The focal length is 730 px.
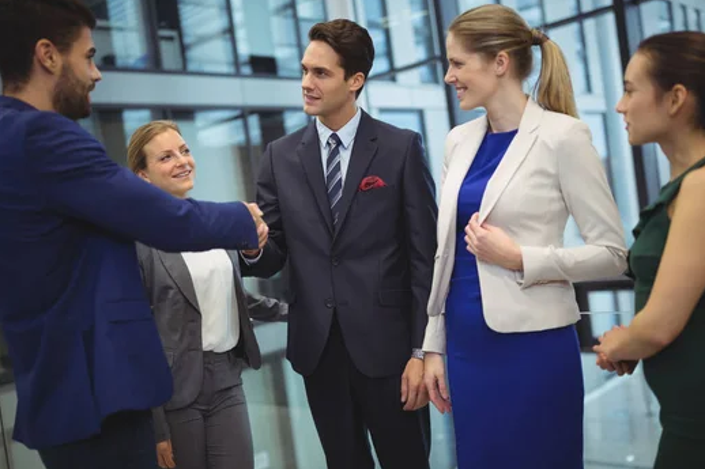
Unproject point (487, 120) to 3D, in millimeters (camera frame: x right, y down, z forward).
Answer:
(336, -284, 1807)

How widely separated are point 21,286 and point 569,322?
1178 mm

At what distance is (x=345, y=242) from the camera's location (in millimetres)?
1931

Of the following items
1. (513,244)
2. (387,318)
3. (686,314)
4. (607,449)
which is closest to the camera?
(686,314)

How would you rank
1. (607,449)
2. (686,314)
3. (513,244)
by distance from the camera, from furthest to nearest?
(607,449) > (513,244) > (686,314)

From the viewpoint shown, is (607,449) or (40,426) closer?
(40,426)

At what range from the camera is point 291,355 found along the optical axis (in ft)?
6.59

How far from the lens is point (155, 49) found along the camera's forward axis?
10.1 m

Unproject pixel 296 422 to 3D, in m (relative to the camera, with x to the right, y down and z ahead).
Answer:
(-0.23, 0.77, 2.98)

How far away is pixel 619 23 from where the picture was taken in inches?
301

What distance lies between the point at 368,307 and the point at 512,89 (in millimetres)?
663

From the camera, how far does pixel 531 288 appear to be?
1.65 m

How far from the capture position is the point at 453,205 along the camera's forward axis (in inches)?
68.4

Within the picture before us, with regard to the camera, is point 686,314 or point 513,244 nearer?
point 686,314

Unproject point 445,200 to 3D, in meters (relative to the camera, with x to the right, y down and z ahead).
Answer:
(0.23, -0.08, 1.77)

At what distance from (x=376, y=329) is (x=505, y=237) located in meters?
0.48

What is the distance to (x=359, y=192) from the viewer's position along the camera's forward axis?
1.95 m

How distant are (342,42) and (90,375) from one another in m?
1.12

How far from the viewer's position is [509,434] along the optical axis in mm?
1690

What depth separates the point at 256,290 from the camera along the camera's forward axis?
36.5ft

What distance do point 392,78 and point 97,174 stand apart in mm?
8816

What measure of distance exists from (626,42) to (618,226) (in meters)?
6.75
